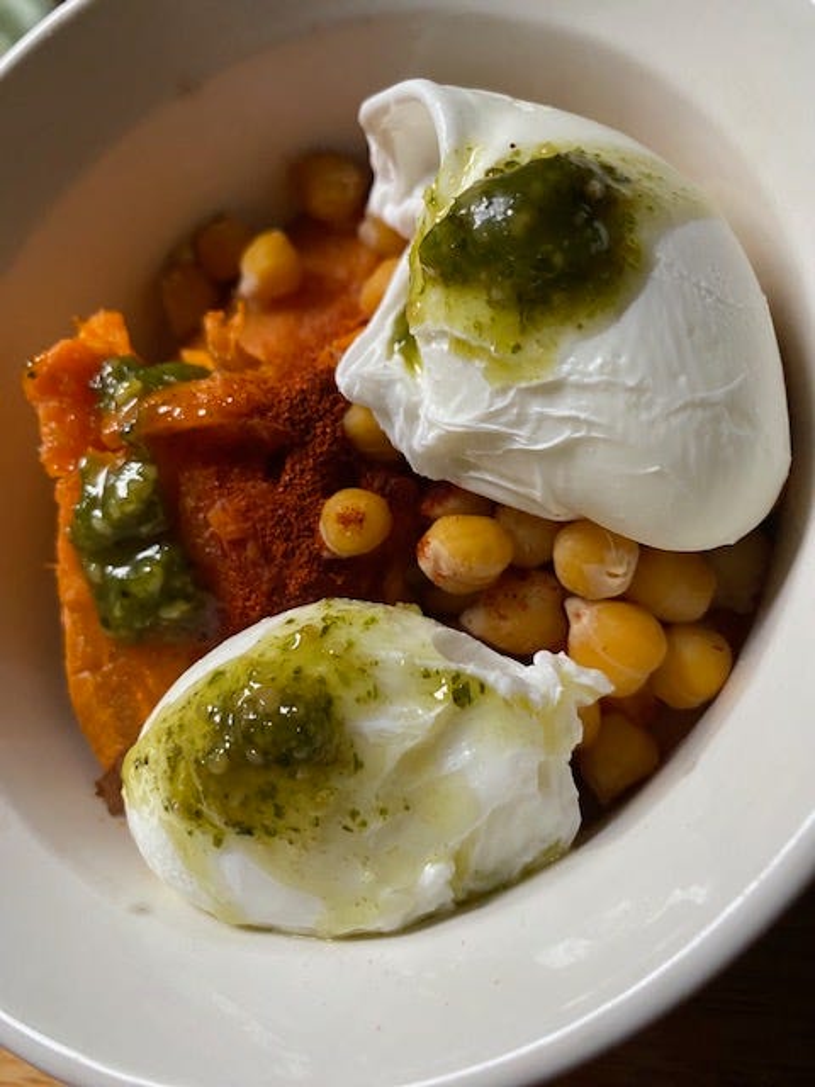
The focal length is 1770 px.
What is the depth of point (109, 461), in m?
0.292
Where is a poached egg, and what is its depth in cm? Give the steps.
Location: (354, 770)
Edges: (126, 800), (578, 739)
Apparent size = sqrt((578 - 126)^2 + (800 - 739)^2) = 456 px
True size ≈ 6.5 cm
Distance = focal length * true size / apparent size = 1770 * 6.5 / 456 = 25.2 cm
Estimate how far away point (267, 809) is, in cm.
25.1
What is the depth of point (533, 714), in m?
0.254
